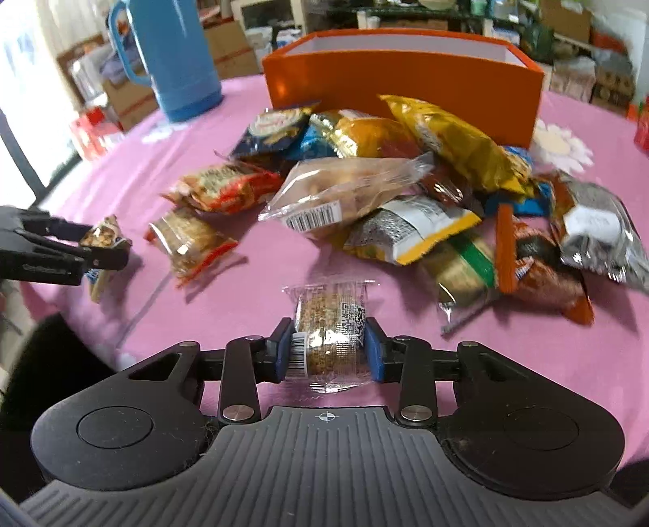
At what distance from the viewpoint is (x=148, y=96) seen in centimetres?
112.1

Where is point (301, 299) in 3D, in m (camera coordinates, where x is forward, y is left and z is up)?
(0.146, 0.014, -0.022)

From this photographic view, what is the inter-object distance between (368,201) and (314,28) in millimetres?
1818

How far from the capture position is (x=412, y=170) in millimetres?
171

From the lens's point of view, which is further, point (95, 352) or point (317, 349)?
point (95, 352)

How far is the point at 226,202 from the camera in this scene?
228mm

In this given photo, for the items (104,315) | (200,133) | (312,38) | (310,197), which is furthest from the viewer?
(200,133)

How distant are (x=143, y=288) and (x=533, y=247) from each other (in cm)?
28.7

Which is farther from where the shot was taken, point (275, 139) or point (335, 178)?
point (275, 139)

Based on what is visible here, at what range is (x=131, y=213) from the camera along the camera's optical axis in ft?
0.984

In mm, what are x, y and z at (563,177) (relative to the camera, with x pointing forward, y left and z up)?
(175, -176, 58)

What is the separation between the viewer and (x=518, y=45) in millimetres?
1013

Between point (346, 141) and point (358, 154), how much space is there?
1.6cm

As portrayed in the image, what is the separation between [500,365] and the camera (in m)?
0.075

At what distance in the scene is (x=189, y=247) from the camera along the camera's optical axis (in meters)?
0.206

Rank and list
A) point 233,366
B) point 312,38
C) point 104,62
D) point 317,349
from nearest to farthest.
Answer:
point 233,366
point 317,349
point 312,38
point 104,62

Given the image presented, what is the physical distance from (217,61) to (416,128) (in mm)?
1583

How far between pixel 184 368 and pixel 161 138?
50.7 cm

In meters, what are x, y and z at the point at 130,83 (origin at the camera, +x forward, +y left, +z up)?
(1.020, 0.941, 0.802)

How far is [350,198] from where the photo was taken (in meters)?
0.175

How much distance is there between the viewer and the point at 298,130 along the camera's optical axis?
0.252 metres

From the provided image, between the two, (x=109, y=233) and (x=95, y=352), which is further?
(x=109, y=233)

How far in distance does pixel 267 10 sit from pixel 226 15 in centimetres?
26.4
